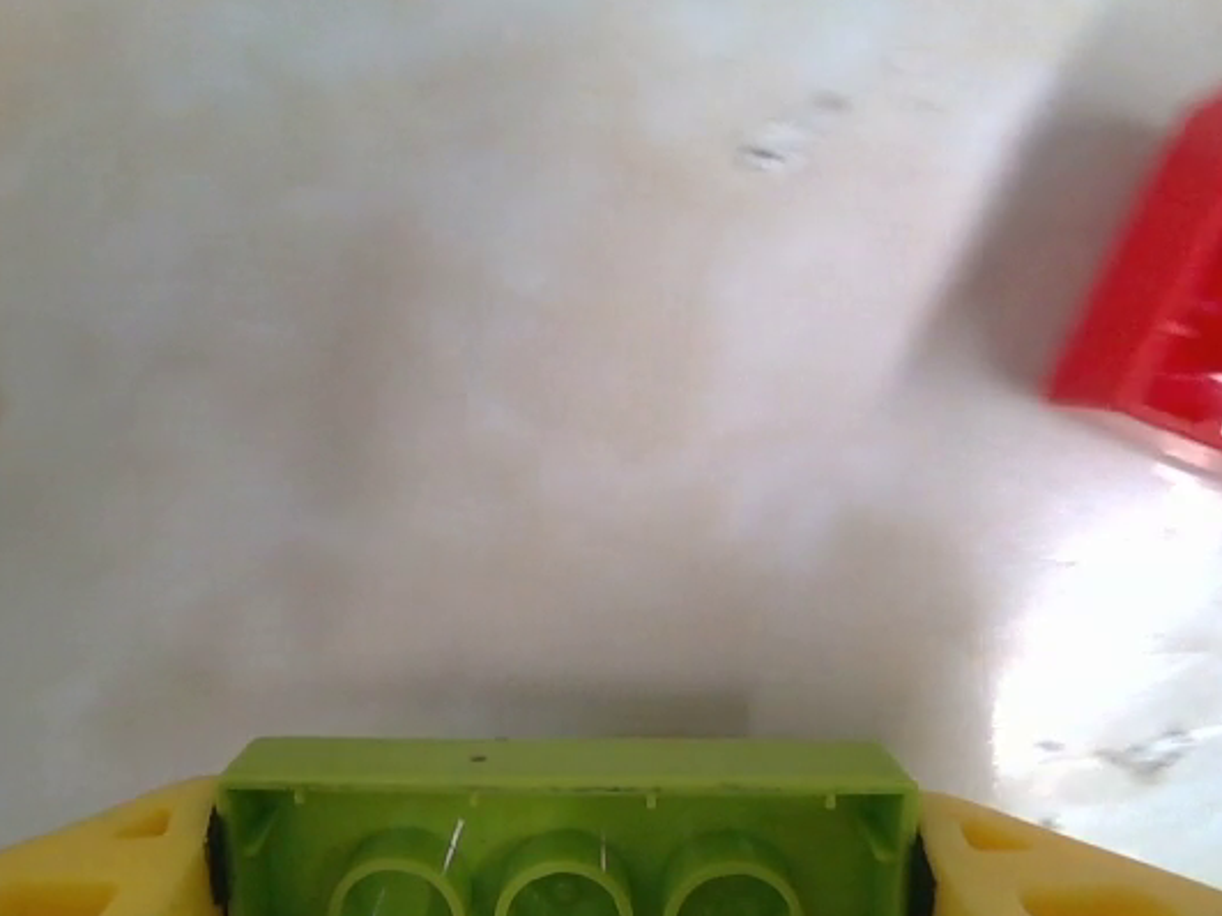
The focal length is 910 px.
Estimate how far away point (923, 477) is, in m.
0.102
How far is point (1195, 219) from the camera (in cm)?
7.7
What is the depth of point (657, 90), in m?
0.101
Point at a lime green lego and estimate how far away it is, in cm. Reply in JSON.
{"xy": [443, 896], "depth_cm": 8.8}
